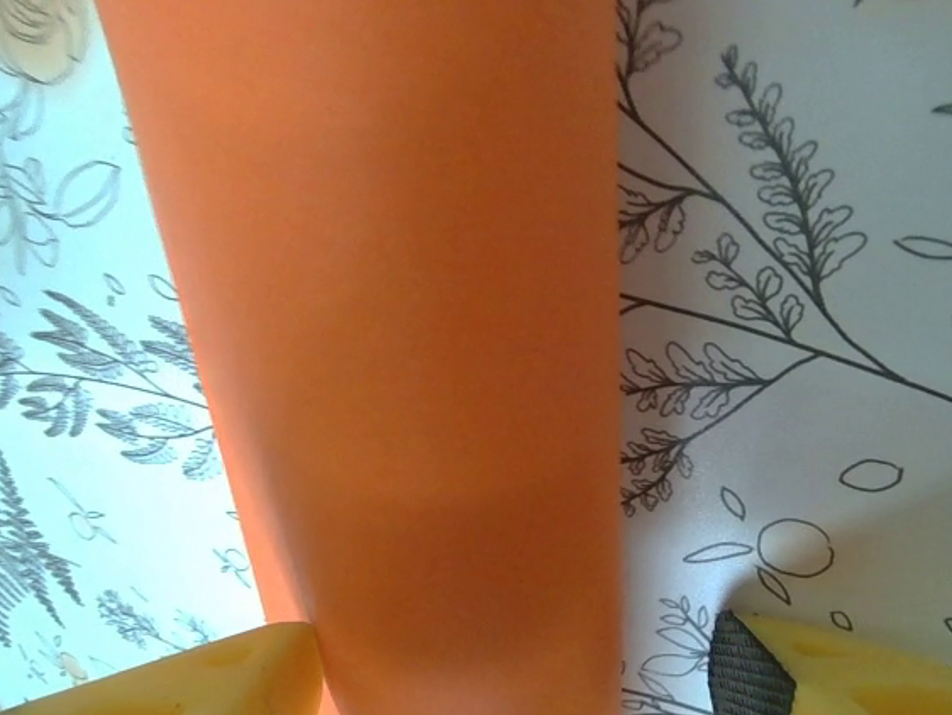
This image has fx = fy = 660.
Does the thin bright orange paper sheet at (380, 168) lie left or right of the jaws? left
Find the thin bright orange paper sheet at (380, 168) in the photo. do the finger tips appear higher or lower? lower
